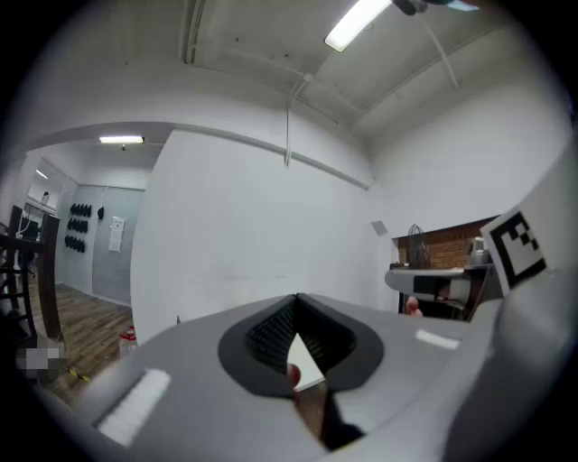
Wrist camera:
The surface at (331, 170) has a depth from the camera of 1.41 m.
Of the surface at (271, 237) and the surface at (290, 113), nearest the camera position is the surface at (271, 237).
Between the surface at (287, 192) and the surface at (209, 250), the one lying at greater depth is the surface at (287, 192).
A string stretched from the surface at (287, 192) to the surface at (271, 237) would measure 0.42 m.
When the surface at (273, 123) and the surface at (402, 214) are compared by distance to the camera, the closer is the surface at (273, 123).
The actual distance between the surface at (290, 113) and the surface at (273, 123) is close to 0.36 m.
